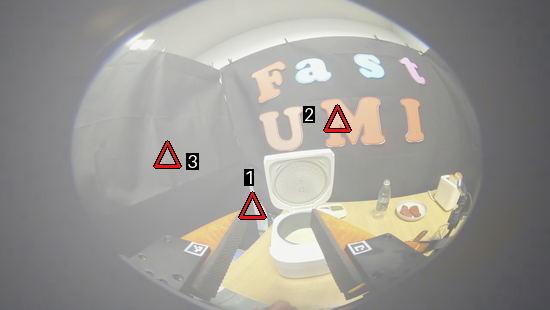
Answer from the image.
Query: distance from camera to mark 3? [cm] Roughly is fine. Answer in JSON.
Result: {"result_cm": 50}
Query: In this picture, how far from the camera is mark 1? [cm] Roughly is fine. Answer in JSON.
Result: {"result_cm": 113}
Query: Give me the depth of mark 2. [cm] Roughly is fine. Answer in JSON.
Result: {"result_cm": 68}
